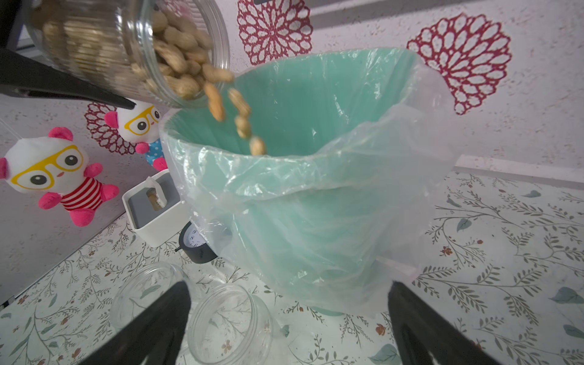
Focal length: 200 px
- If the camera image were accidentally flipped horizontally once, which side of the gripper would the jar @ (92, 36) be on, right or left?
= right
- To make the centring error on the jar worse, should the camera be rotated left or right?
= right
